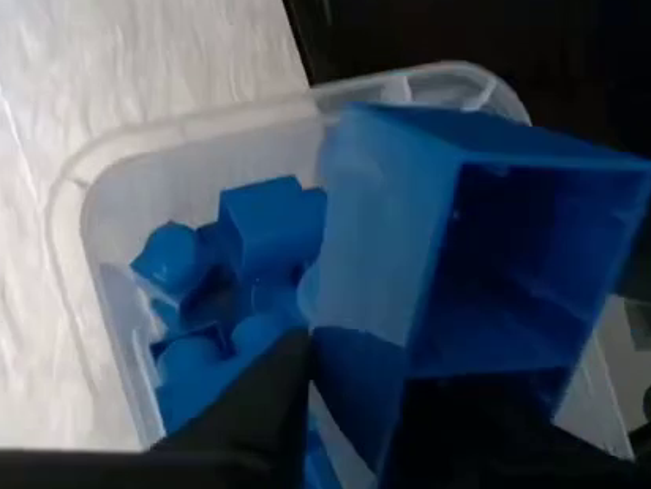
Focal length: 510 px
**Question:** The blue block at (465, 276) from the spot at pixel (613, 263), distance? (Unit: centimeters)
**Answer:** Roughly 2.7 cm.

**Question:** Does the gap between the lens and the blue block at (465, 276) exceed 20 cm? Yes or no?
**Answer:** No.

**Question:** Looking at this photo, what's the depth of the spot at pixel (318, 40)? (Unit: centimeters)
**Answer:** Roughly 34.9 cm.

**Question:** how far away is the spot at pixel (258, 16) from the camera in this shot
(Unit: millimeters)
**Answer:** Roughly 347 mm.

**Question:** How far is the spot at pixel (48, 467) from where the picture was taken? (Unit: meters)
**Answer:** Roughly 0.033 m.

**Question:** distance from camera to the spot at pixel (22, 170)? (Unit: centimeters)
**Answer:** Roughly 28.3 cm.

